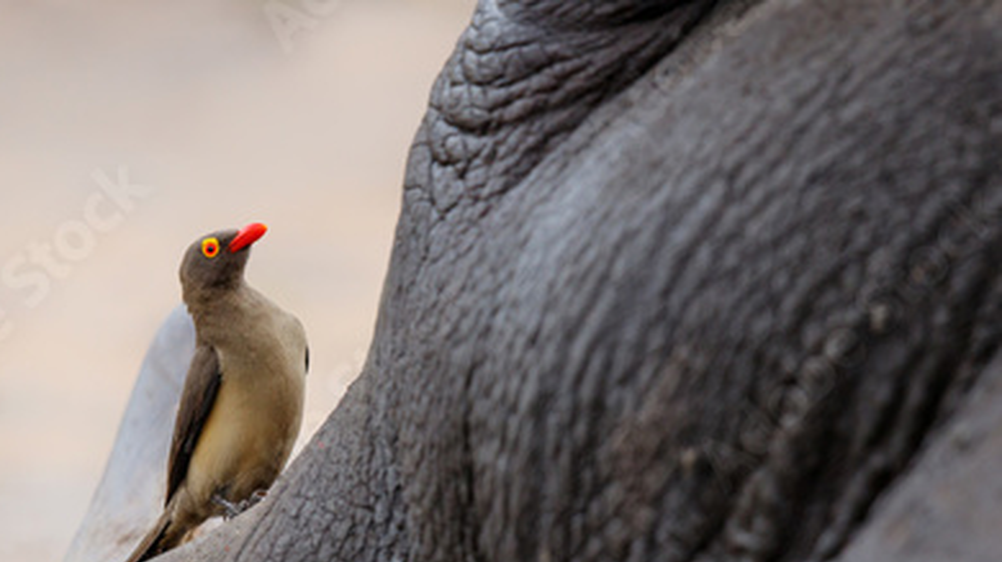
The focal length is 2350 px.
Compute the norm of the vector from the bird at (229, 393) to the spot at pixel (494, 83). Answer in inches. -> 14.9 in or so.
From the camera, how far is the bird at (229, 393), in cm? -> I'd estimate 110.9 cm.
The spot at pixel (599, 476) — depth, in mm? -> 700 mm, roughly.
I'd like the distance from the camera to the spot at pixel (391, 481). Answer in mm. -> About 767 mm.
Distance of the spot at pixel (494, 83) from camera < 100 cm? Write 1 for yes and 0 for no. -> 1
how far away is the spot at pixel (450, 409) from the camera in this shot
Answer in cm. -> That's 73.3 cm.
